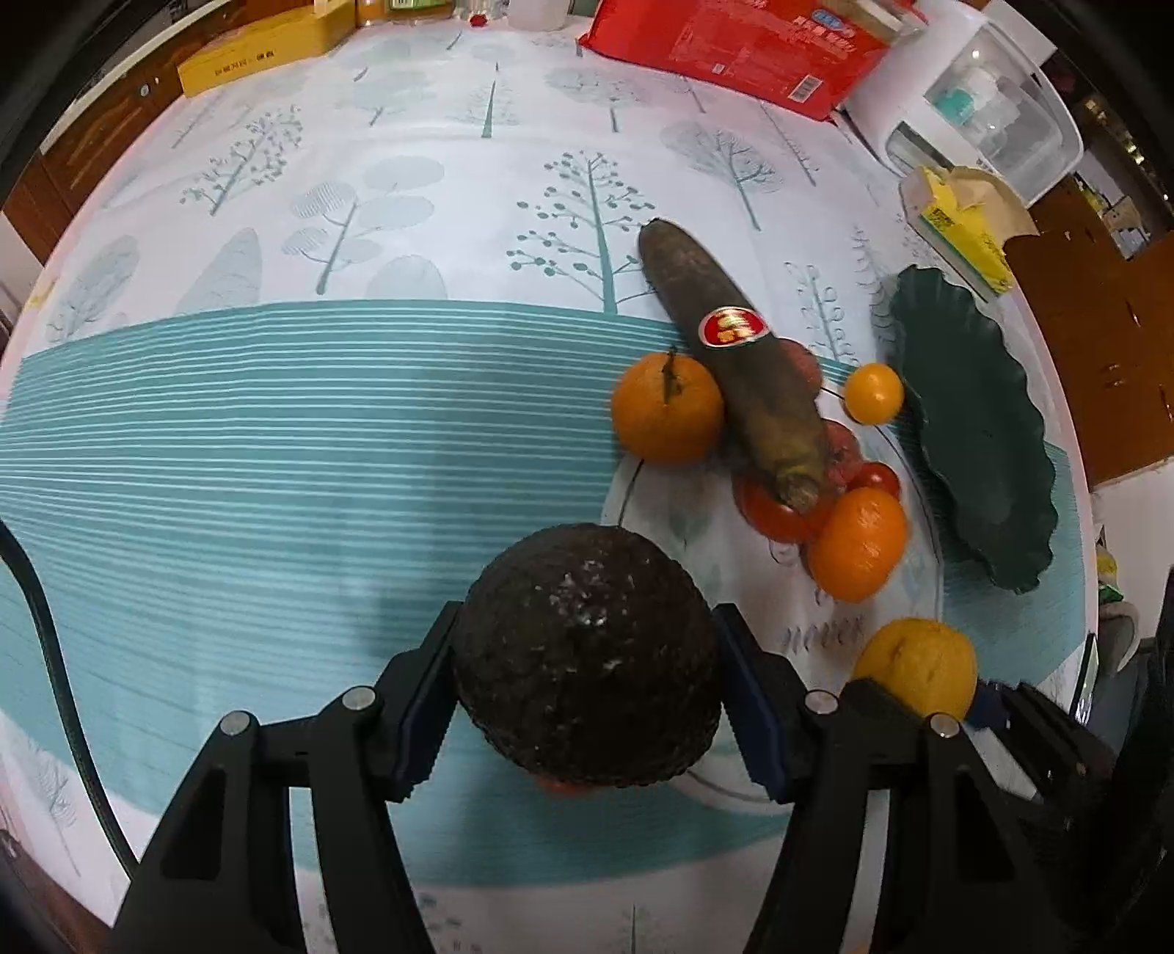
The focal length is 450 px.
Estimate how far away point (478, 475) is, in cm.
15.2
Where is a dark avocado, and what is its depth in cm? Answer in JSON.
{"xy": [585, 652], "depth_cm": 7.6}
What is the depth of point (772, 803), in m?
0.146
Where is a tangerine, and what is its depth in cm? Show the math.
Location: (668, 408)
Endpoints: (610, 411), (723, 405)
Size in pixels = √((723 - 610)² + (411 - 405)²) = 113 px
Actual size ≈ 3.8 cm
Distance = focal length × actual size / size in pixels = 450 × 3.8 / 113 = 15.1 cm
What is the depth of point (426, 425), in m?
0.152
